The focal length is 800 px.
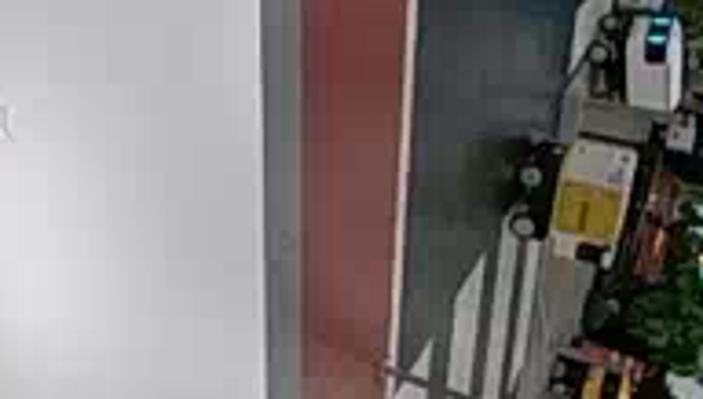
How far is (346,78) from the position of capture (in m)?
2.717

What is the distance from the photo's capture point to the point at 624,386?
8.462 metres

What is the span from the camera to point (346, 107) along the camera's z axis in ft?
9.114

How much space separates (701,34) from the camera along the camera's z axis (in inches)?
330.79

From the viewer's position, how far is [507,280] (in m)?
6.039

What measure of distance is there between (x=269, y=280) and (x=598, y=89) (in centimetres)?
560.8

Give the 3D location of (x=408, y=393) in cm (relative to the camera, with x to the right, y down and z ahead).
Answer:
(27.3, 99.7, 435.0)

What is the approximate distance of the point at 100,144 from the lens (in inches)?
14.48

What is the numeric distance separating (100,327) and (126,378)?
0.145ft

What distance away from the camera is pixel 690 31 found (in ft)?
27.622

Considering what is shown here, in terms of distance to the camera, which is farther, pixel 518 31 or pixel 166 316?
pixel 518 31

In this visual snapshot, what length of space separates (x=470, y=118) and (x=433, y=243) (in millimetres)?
701

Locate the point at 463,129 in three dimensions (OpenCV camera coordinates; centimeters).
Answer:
(55.8, -36.8, 419.4)

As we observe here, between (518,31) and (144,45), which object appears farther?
(518,31)

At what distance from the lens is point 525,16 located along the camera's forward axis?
4.865 meters

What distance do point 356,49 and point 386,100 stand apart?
394 millimetres

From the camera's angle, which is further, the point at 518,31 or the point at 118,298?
the point at 518,31

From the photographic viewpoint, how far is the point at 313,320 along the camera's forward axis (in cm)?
296.5

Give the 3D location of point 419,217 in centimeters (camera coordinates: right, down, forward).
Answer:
(30.0, 7.6, 382.4)

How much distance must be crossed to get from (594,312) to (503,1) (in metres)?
7.453

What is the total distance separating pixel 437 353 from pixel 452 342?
0.861ft
